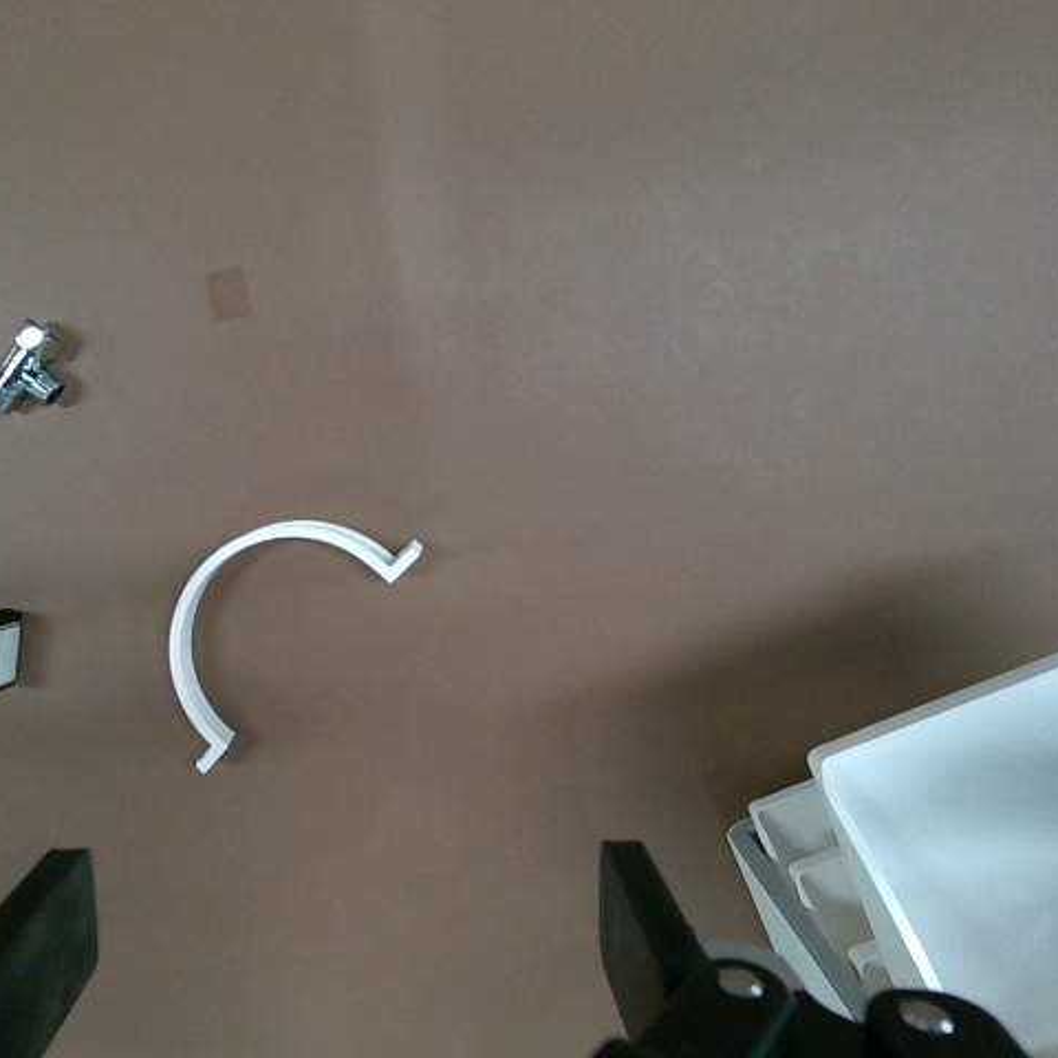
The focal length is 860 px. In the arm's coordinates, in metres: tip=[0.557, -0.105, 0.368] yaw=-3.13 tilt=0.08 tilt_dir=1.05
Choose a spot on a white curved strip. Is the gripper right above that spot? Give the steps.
White curved strip: at (184, 629)
Going straight down, the gripper lands at: (412, 550)
Gap right in the picture ~ -0.143 m
Gap up in the picture ~ -0.049 m
Picture right, in the arm's axes = (cos(yaw), sin(yaw)) = (cos(-3.13), sin(-3.13)) = (-1.000, -0.012)
Picture up, in the arm's axes = (-sin(yaw), cos(yaw)) = (0.012, -1.000)
Move = gap right * picture right + gap up * picture up = -0.143 * (-1.000, -0.012) + (-0.049) * (0.012, -1.000) = (0.142, 0.051) m
New position = tip + move = (0.557, -0.105) + (0.142, 0.051) = (0.699, -0.054) m
Length of the move = sqrt(0.142**2 + 0.051**2) = 0.151 m
Lined up (within 0.02 m)? 0.151 >= 0.02, so no
